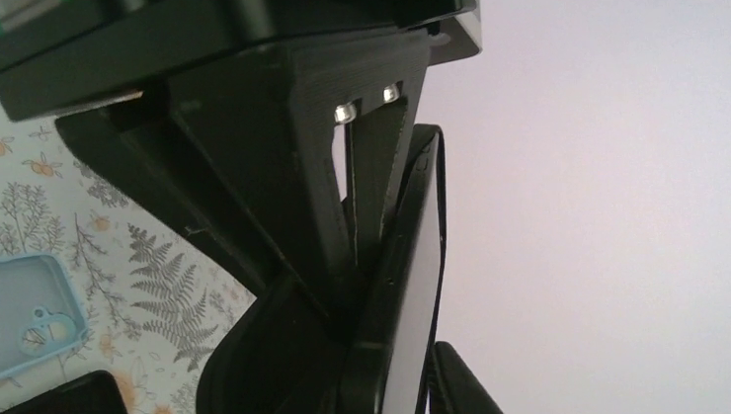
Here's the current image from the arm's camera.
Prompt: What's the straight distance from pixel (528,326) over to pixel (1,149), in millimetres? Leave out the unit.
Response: 525

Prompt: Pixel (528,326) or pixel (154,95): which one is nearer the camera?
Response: pixel (154,95)

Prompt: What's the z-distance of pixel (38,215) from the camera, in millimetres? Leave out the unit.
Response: 343

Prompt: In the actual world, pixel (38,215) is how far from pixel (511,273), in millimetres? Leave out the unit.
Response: 460

